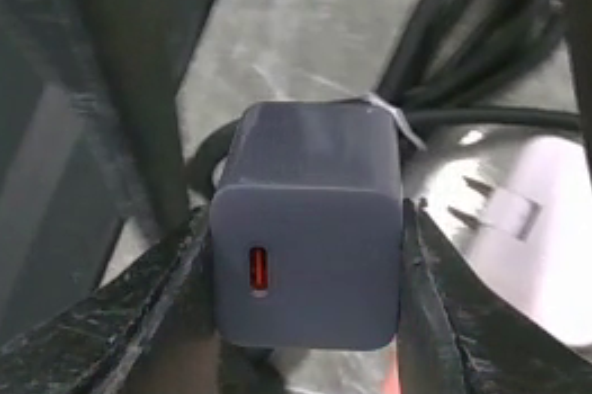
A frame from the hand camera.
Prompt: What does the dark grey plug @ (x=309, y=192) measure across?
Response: Approximately 28mm.

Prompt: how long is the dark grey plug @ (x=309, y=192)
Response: close to 41mm

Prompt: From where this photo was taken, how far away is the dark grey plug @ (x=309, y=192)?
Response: 126mm.

